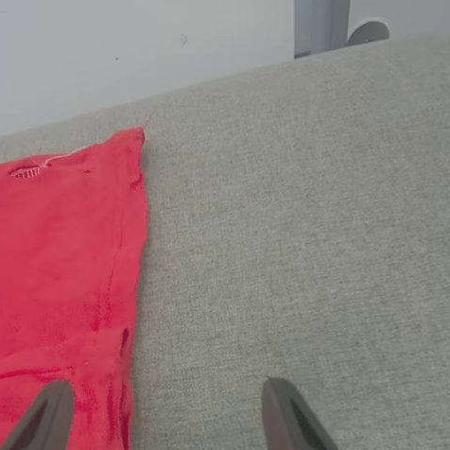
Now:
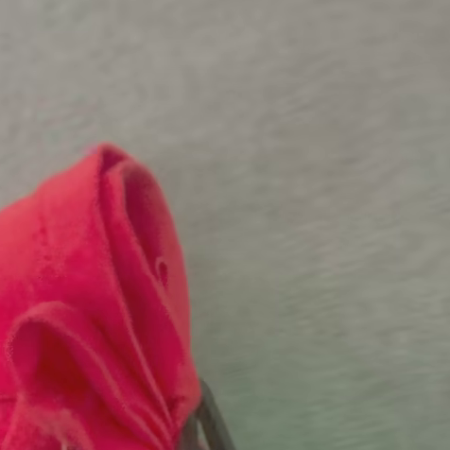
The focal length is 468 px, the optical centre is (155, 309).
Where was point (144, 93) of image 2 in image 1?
[437, 261]
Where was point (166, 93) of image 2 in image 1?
out of view
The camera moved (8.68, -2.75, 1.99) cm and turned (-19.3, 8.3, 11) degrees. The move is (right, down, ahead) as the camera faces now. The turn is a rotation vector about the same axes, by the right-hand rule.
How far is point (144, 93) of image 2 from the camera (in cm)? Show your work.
Match in image 1: (437, 261)
Lens distortion: small
Corrected for the turn = (437, 261) rotated by (19.3, -8.3, -11) degrees = (347, 49)
Shift in x = 347 - 144 = 203 px
Pixels from centre = 347 - 155 = 192 px
Depth = (focal length · move right - pixels from centre · move ahead) / shift = (468 · 8.68 - 192 · 1.99) / 203 = (4062.24 - 382.08) / 203 = 3680.16 / 203 = 18.1 cm
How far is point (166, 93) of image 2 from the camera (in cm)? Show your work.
Match in image 1: out of view, so can't triangulate
Depth ≈ 17.6 cm
